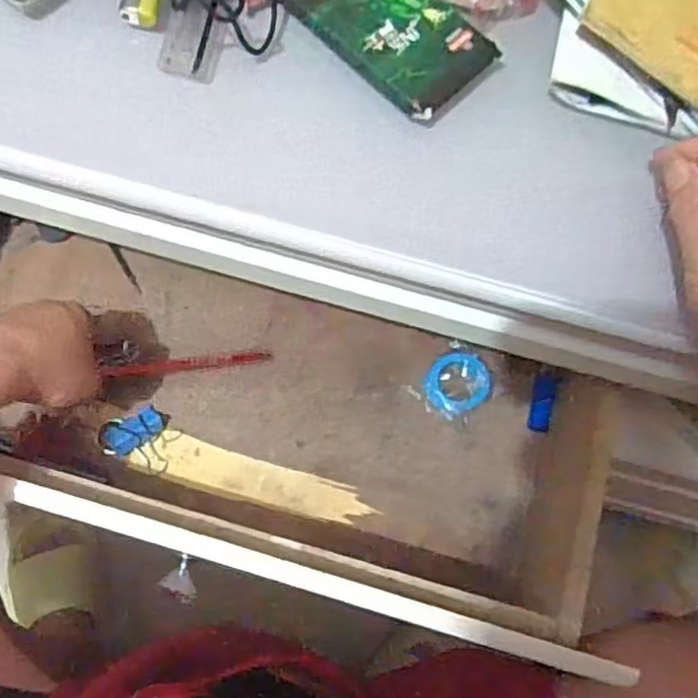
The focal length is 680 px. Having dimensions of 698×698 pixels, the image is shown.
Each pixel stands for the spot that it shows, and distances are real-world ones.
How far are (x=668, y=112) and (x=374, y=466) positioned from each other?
0.290 metres

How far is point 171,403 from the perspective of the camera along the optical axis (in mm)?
510

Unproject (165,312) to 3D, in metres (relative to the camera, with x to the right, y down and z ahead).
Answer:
(-0.149, -0.027, 0.531)

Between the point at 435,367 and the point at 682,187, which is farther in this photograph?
the point at 435,367

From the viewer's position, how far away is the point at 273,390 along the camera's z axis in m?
0.537

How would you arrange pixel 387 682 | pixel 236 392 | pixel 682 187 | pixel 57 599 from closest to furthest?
1. pixel 682 187
2. pixel 387 682
3. pixel 236 392
4. pixel 57 599

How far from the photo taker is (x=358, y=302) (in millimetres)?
464

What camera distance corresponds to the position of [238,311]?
0.545m

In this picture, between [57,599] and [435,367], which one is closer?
[435,367]

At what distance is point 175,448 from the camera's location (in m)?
0.500

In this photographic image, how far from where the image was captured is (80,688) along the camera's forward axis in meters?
0.423

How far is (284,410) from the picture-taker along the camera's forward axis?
537mm

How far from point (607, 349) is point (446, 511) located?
194 mm

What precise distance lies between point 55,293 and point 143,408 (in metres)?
0.119

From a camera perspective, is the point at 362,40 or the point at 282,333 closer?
the point at 362,40

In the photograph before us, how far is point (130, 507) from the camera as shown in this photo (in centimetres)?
40.4

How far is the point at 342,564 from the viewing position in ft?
1.377

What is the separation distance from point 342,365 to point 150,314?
0.157 metres

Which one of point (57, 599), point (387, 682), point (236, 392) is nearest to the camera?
point (387, 682)

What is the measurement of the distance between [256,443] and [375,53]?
0.283m

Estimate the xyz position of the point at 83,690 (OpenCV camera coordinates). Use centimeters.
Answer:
(-18.0, 23.3, 41.9)

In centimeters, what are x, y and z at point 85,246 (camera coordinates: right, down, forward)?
(-21.6, -8.1, 53.7)

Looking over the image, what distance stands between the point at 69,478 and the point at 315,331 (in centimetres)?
22.6
